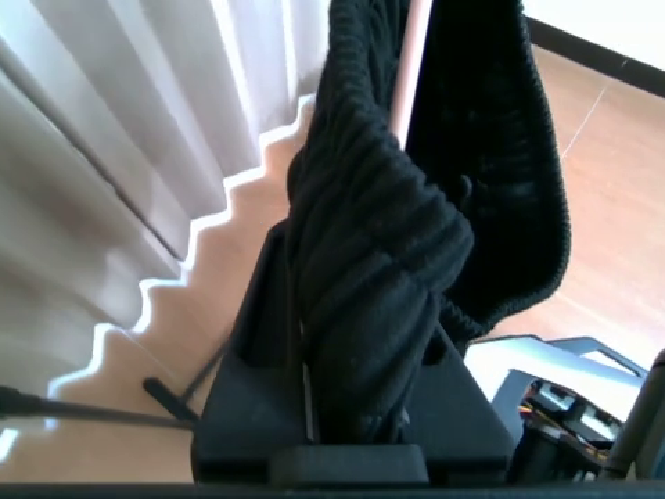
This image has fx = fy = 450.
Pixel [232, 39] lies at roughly 95.7cm from the camera.
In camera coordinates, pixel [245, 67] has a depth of 105.6cm.
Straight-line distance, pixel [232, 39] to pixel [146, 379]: 90.7cm.
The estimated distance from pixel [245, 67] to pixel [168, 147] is 26.7cm.
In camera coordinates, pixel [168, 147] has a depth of 100.8cm.
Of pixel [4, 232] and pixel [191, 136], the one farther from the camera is pixel [191, 136].
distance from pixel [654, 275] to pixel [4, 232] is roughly 158.4cm
